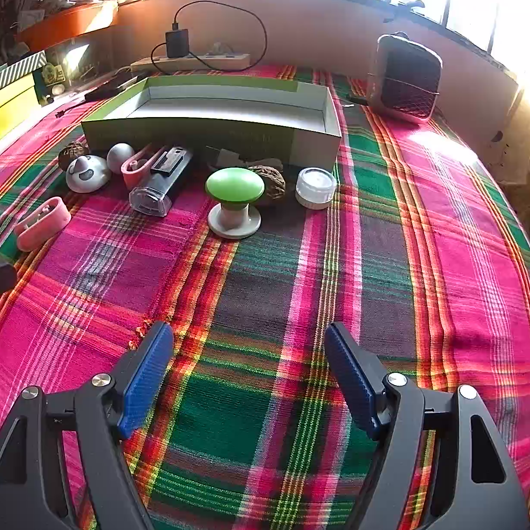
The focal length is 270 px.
To touch the white lid and then the green-domed button located at (232, 185), should the gripper travel to the right or left?
a: left
b: right
a

Tapping the green-domed button located at (232, 185) on its left side as the camera sees it: will that move the green-domed button located at (232, 185) away from the white lid?
a: yes
b: no
b

